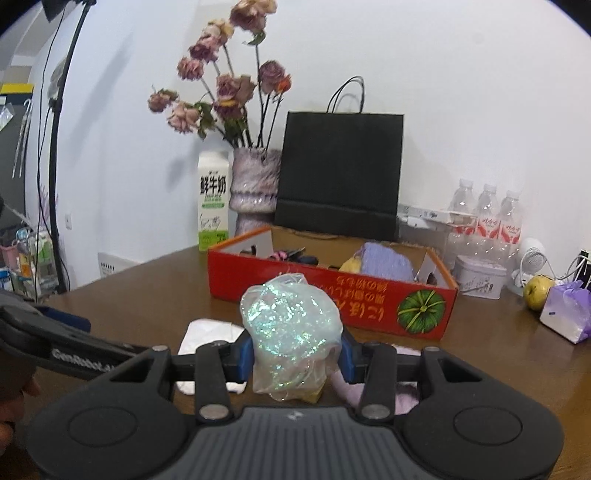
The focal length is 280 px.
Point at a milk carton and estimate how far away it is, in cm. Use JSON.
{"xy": [213, 207], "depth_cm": 58.8}
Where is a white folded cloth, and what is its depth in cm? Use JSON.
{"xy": [207, 332], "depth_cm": 27.0}
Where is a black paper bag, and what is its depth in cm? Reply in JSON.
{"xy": [340, 174], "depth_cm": 51.8}
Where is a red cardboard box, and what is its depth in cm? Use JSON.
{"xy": [363, 305], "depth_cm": 31.6}
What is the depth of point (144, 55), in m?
0.71
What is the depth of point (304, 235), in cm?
54.9
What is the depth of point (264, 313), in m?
0.12
